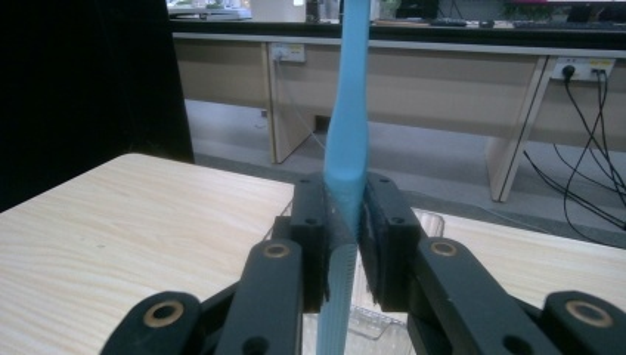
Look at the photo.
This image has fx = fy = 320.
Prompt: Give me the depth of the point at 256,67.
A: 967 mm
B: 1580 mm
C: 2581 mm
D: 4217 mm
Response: B

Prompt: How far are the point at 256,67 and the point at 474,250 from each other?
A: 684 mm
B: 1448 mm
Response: B

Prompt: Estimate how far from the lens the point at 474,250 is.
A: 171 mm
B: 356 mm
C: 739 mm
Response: B

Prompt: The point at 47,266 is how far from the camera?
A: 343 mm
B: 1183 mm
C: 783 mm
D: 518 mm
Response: A

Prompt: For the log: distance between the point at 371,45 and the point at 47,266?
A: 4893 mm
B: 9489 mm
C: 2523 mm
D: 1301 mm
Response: D

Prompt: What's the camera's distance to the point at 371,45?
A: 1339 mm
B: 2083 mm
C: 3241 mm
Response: A

